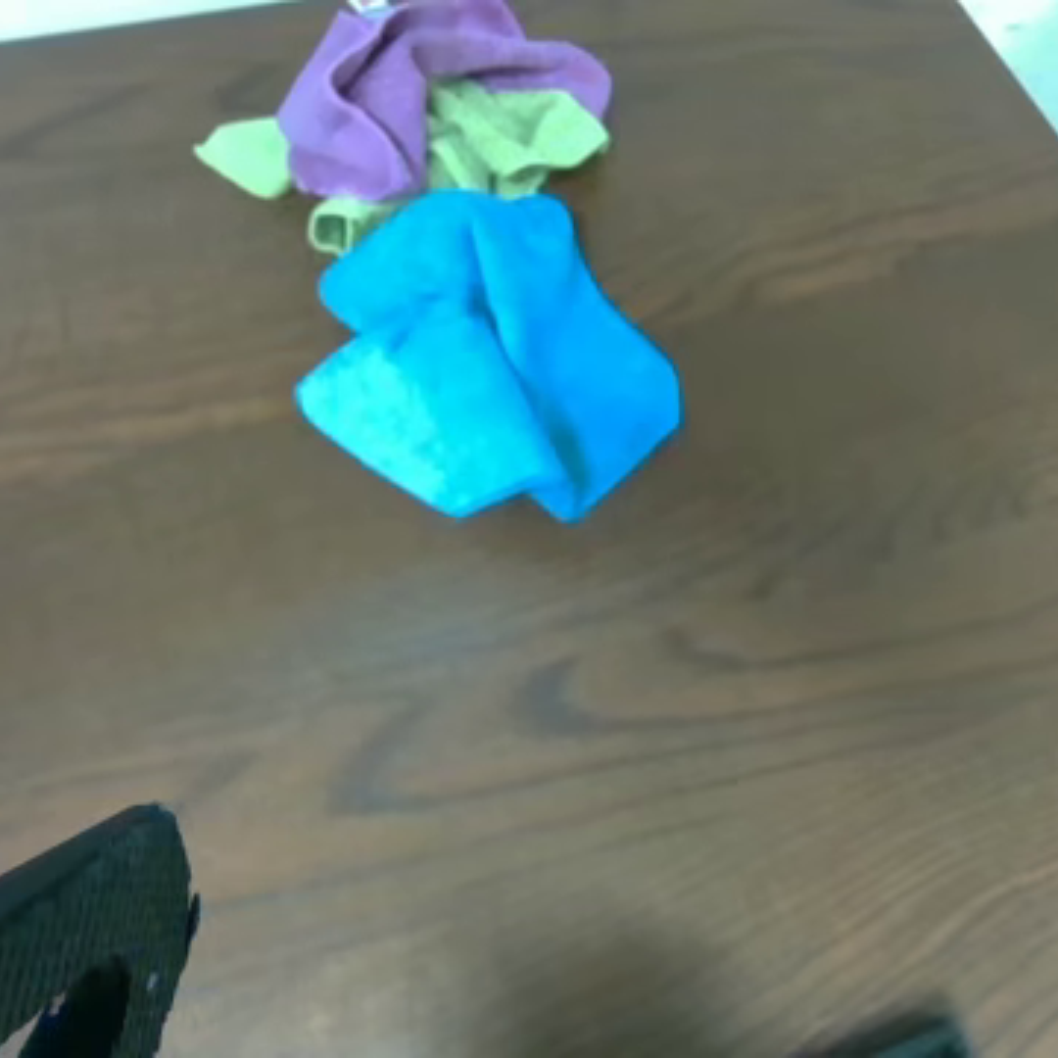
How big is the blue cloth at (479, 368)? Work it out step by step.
Physical span ≈ 19.0 cm
Endpoints: (373, 233), (589, 507)
Apparent span = √((589 - 373)² + (507 - 233)²) = 349 px
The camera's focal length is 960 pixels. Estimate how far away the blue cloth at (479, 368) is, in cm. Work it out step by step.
Distance = focal length × physical span / apparent span = 960 × 19.0 / 349 = 52.3 cm
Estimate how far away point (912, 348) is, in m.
0.580
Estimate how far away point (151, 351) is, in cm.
53.8
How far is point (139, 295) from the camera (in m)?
0.554
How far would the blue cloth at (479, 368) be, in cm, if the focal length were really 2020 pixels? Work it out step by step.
Distance = focal length × physical span / apparent span = 2020 × 19.0 / 349 = 110.0 cm
